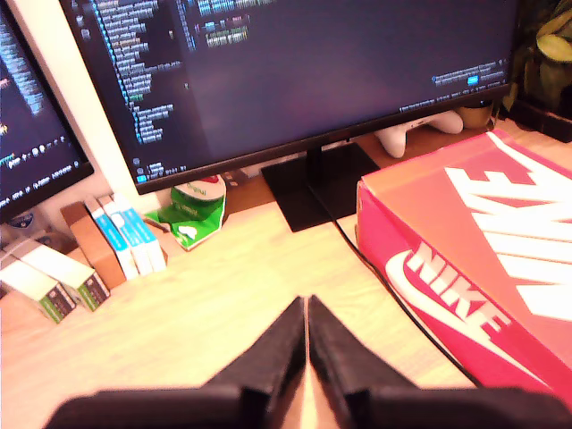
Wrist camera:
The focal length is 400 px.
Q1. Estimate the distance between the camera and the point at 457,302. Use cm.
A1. 38.8 cm

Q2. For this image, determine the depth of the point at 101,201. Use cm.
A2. 60.8 cm

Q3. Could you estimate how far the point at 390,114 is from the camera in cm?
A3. 56.4 cm

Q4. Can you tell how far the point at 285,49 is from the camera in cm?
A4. 47.1 cm

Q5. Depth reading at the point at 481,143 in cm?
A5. 51.6 cm

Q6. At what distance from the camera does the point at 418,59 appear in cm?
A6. 53.3 cm

